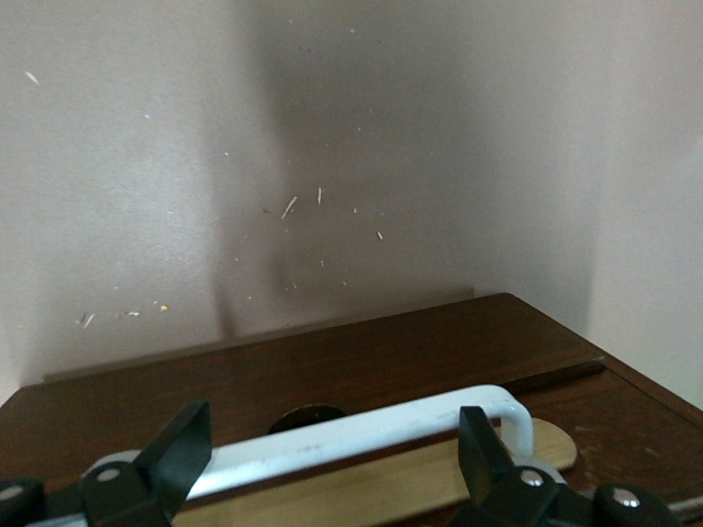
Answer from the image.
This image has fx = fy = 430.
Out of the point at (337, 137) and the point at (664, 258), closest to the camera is the point at (337, 137).
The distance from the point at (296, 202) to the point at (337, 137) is 4.9 centimetres.
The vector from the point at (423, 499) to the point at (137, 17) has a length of 27.4 centimetres.
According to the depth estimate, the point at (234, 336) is 29.2 centimetres from the camera.
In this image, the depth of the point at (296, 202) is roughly 27.8 centimetres.
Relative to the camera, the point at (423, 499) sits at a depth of 15.4 centimetres.
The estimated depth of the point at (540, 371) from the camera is 22.1 centimetres.
